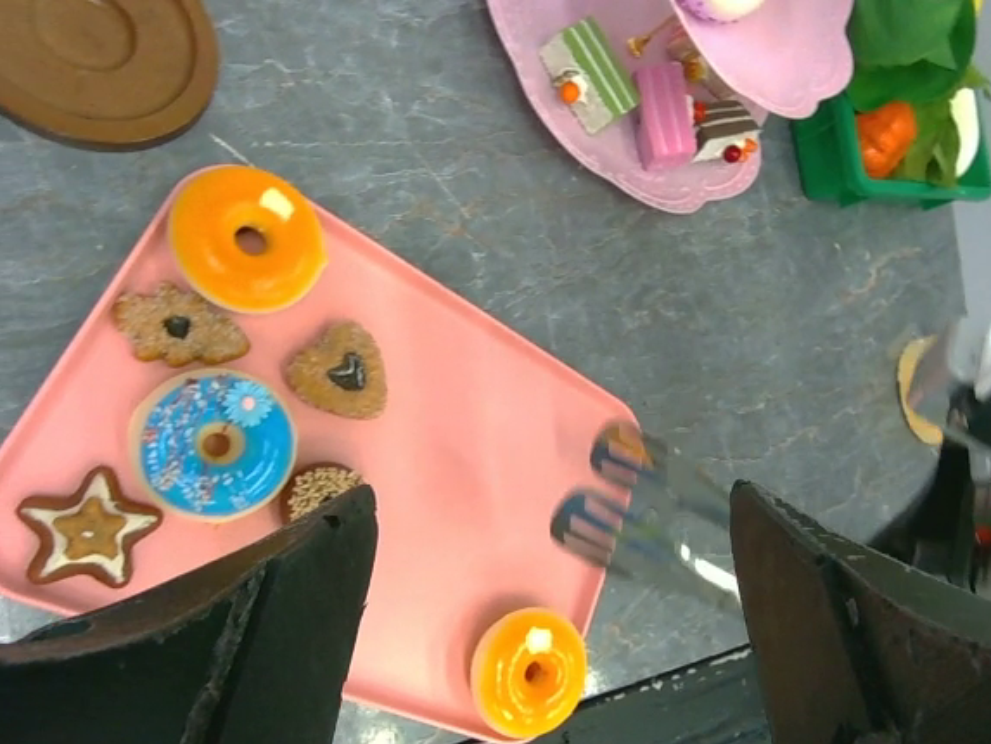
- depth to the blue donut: 30.3cm
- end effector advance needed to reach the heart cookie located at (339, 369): 16.4cm
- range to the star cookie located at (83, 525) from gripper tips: 23.8cm
